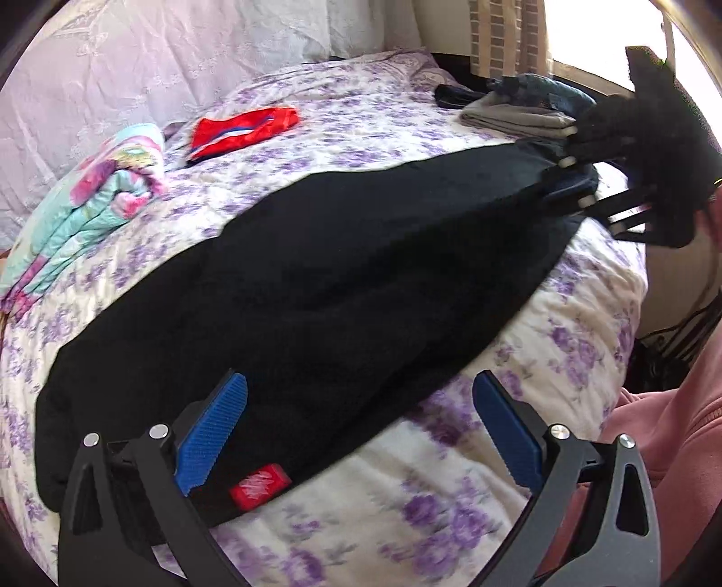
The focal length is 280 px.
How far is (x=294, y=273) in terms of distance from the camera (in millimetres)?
176

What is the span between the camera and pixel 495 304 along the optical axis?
0.161 m

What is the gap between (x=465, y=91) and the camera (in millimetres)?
560

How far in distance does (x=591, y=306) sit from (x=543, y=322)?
0.179 feet

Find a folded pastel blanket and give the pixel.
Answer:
(90,203)

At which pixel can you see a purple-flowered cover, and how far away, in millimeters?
[451,474], 101 millimeters

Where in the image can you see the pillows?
[158, 68]

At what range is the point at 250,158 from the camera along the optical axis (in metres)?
0.394

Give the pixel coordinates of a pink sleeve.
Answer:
(668, 429)

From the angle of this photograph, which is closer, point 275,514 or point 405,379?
point 275,514

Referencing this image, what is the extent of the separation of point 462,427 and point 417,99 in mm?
831

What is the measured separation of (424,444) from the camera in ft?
0.374

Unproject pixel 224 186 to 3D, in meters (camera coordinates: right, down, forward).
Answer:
(-0.186, -0.153, 0.333)

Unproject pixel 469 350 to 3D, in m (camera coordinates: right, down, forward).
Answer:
(0.062, 0.030, 0.144)

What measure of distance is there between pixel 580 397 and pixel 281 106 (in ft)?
2.586

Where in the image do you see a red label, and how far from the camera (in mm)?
(260, 486), 92 mm

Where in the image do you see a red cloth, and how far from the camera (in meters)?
(244, 131), 0.465 meters

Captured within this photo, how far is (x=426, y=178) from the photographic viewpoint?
0.263 meters

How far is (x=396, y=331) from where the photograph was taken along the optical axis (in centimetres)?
14.7

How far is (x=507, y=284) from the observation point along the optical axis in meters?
0.169

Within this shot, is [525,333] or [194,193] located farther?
[194,193]

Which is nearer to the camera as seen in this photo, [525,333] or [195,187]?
[525,333]

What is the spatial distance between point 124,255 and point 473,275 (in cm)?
36.4
